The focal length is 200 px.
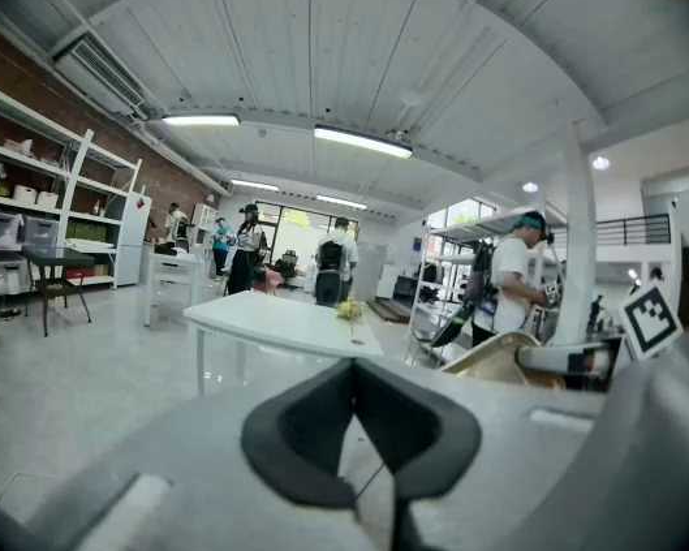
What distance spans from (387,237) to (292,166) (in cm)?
341.3

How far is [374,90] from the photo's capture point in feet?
5.25

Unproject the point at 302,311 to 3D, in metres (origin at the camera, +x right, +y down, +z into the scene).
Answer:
(-0.243, 0.215, 1.129)

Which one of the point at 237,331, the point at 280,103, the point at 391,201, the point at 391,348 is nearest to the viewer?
the point at 237,331

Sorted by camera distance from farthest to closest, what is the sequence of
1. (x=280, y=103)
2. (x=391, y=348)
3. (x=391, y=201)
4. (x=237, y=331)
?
(x=391, y=201), (x=391, y=348), (x=280, y=103), (x=237, y=331)

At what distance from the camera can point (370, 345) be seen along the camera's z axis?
81.6 centimetres

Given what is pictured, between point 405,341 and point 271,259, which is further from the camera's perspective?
point 271,259

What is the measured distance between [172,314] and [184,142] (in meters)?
3.58

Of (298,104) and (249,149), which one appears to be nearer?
(298,104)

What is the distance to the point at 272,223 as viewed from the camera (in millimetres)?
5360

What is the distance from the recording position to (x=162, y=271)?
1.82m

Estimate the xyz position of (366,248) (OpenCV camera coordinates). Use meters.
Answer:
(0.686, -0.845, 5.991)

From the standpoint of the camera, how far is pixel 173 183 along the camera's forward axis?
3387 mm

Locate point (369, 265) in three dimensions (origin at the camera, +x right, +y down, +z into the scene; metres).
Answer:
(0.769, -0.321, 6.041)

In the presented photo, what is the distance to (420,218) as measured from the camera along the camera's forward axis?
4780mm

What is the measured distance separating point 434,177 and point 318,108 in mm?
2379

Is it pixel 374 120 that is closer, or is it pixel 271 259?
pixel 374 120

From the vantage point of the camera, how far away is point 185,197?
388.5cm

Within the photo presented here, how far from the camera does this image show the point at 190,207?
164.34 inches

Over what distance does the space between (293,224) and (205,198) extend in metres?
2.71

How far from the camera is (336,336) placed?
0.85 m

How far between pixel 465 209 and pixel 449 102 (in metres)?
5.45

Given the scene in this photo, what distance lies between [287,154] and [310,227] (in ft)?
7.88
